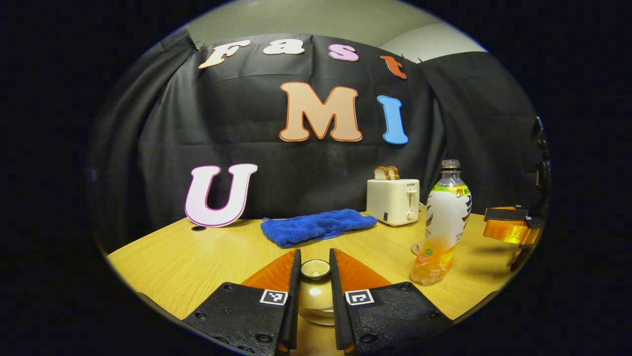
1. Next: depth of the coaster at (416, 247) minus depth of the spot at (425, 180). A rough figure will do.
Approx. -17 inches
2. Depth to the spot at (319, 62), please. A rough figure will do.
Approx. 25 inches
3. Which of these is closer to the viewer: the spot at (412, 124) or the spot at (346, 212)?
The spot at (346, 212)
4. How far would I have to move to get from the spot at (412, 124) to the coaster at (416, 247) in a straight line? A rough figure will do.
Approx. 30 inches
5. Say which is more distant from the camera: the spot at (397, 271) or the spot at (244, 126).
The spot at (244, 126)
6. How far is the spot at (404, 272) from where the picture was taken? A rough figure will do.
Approx. 7 inches
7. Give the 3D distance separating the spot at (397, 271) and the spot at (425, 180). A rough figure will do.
Approx. 27 inches
